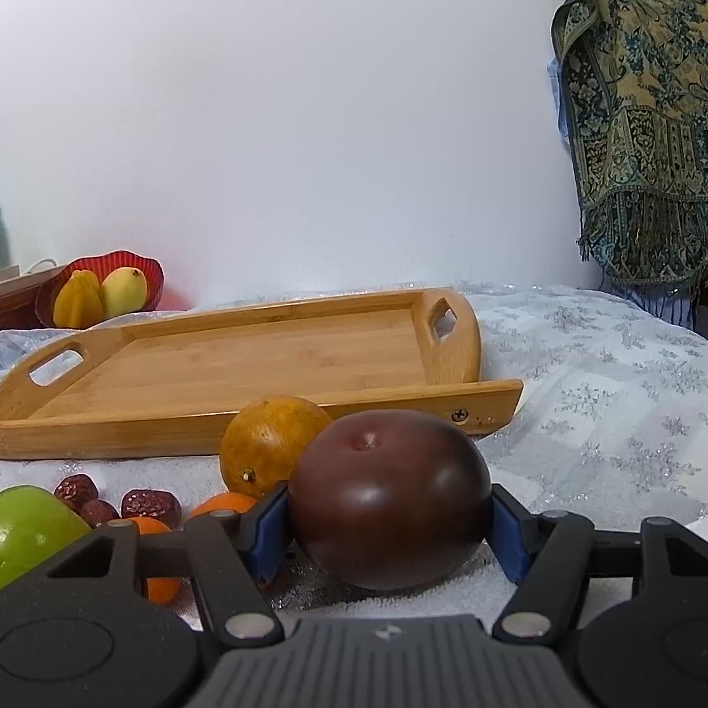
Q1. Can you confirm whether the dark red apple located at 390,491 is wider than 72 millimeters?
A1. No.

Q2. Compared with the dark red apple located at 390,491, is the bamboo tray located at 153,387 on the right or the left in the picture?
A2. Left.

Q3. With the dark red apple located at 390,491 as the destination, does the patterned cloth located at 693,135 travel closer to the camera or farther from the camera?
A3. Closer.

Q4. Which side of the image would the patterned cloth located at 693,135 move toward on its way to the bamboo tray located at 153,387, the left or the right?
A4. Left.

Q5. relative to the green apple located at 23,525, is the dark red apple located at 390,491 left or right in the picture?
A5. Right.

